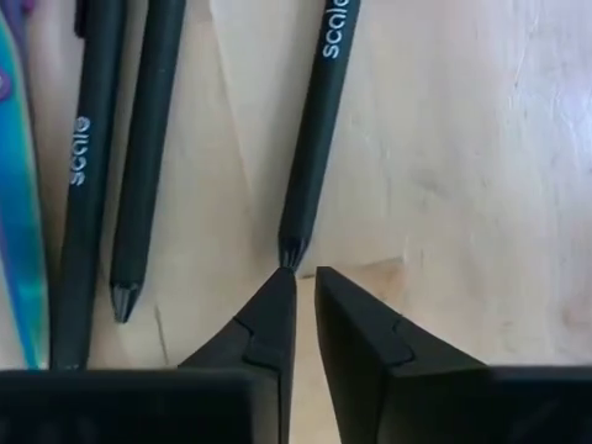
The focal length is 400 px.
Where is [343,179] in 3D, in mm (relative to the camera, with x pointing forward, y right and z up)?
(123, 14, 13)

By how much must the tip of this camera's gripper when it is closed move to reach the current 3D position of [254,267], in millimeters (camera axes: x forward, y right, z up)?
(12, -17, 4)

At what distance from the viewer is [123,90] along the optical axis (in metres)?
0.110

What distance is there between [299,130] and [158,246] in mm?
53

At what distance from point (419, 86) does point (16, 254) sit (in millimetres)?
126

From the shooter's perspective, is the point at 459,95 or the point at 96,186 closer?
the point at 96,186

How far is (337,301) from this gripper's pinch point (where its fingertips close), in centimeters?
2.5

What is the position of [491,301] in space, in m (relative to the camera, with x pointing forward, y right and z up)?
(0.135, 0.064, -0.026)

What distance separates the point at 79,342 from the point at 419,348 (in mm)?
94

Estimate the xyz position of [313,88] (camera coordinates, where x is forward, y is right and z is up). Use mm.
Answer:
(114, 5, 38)

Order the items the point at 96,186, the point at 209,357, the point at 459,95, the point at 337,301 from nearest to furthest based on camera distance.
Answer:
the point at 209,357, the point at 337,301, the point at 96,186, the point at 459,95

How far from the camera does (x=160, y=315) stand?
4.68 inches

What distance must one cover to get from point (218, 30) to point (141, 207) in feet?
0.181

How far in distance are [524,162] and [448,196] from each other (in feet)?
0.091

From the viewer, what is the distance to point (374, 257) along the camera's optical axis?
0.417ft

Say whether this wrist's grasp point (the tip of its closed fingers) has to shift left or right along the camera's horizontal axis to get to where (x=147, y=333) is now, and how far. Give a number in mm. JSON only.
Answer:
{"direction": "left", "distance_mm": 49}

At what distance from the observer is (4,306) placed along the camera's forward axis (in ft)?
0.367

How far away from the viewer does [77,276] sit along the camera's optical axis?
0.356 ft

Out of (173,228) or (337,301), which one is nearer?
(337,301)

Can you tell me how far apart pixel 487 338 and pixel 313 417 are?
0.207 ft

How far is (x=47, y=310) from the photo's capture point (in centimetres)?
10.8

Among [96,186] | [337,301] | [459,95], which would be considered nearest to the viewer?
[337,301]

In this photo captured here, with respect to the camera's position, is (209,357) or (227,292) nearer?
(209,357)

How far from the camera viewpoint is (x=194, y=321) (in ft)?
0.396

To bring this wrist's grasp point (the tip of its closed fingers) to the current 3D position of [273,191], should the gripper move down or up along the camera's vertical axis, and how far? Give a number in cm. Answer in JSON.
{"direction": "up", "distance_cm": 2.7}

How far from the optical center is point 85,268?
0.108 metres

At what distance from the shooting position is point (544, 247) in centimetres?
13.6
